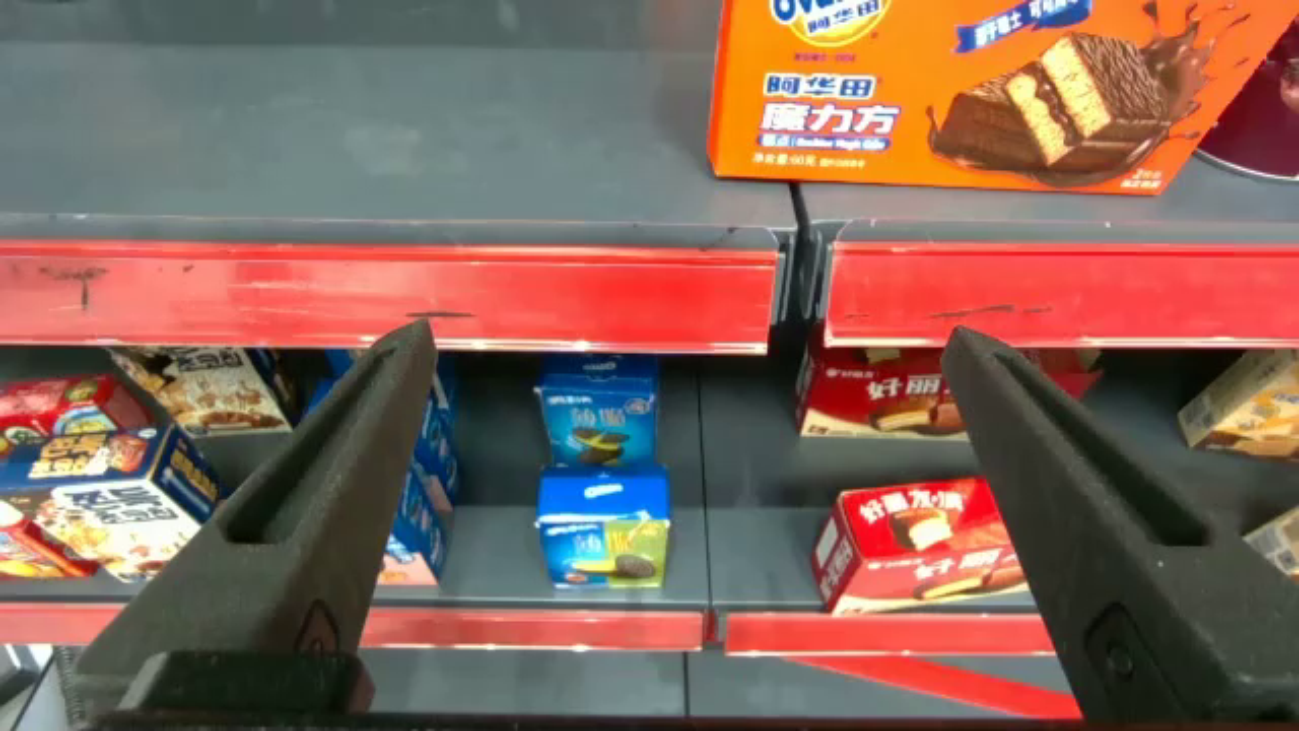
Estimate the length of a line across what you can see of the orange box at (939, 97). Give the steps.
Actual size ≈ 17.4 cm
Endpoints: (713, 97), (1233, 97)
Apparent size = 1233 - 713 = 520 px
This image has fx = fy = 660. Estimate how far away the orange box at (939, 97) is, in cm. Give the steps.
Distance from the camera = focal length * actual size / apparent size = 660 * 17.4 / 520 = 22.1 cm
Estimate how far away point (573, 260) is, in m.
0.240
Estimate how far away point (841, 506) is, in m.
0.503
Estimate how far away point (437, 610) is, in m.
0.562
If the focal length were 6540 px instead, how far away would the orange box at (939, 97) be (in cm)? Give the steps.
Distance from the camera = focal length * actual size / apparent size = 6540 * 17.4 / 520 = 218.8 cm
